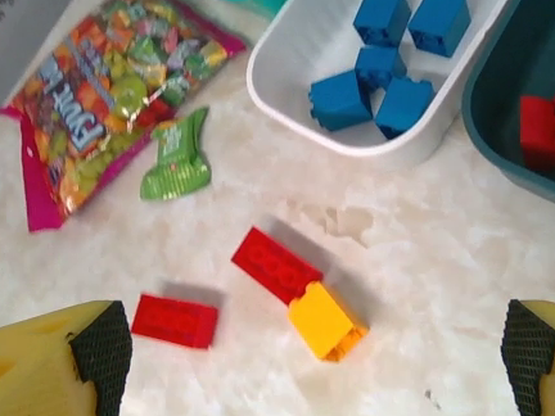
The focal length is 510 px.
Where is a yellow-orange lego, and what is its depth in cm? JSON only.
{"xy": [328, 320], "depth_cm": 32.6}
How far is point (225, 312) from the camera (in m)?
0.391
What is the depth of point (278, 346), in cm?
36.3
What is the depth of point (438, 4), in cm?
39.1
